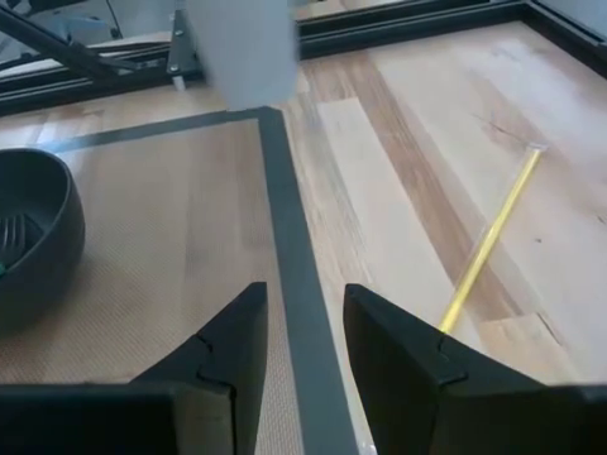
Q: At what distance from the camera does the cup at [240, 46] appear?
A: Approx. 10 inches.
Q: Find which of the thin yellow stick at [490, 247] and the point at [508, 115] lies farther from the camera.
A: The point at [508, 115].
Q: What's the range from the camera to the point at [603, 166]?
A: Approx. 13 inches.
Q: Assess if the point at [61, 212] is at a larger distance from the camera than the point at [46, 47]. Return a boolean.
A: False
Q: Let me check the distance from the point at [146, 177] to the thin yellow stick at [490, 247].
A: Approx. 12 inches.
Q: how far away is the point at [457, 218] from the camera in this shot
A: Approx. 12 inches.
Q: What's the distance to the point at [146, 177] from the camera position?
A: Approx. 15 inches.
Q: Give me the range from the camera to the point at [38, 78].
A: Approx. 20 inches.
